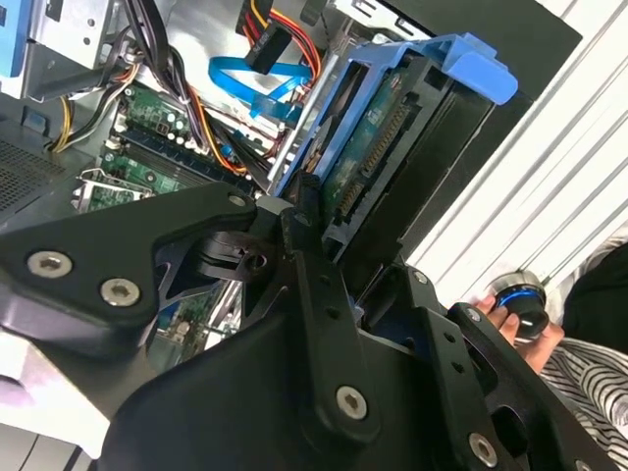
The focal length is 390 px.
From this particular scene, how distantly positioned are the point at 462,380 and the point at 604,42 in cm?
40.8

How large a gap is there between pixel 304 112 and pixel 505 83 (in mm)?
155

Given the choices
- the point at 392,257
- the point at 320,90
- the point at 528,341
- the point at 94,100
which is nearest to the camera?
the point at 392,257

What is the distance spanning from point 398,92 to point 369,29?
0.356 feet

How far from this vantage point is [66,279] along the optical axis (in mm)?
64

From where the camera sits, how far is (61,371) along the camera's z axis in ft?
0.200

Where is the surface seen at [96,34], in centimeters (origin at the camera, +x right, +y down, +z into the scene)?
(-11.3, -10.4, 20.2)

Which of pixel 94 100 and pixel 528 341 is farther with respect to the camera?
pixel 528 341

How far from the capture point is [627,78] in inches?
14.22

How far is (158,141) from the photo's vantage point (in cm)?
36.7

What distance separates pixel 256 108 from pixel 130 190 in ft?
0.833

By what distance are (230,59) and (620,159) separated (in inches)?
16.21

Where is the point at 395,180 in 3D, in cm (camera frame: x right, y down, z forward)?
(2.4, -1.5, 11.1)

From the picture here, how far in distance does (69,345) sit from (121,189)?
1.197 ft

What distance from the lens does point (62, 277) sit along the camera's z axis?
6.3 centimetres

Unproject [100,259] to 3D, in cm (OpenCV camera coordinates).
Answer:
(-3.8, 0.5, 7.0)

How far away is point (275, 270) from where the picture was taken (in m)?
0.111

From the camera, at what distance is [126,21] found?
27.8 centimetres

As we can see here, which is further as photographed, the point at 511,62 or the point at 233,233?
the point at 511,62

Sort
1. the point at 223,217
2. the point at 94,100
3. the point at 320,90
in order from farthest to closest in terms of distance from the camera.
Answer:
the point at 94,100 → the point at 320,90 → the point at 223,217

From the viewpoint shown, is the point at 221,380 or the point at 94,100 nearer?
the point at 221,380

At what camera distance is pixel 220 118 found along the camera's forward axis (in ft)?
1.081

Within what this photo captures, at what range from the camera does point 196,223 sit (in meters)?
0.093
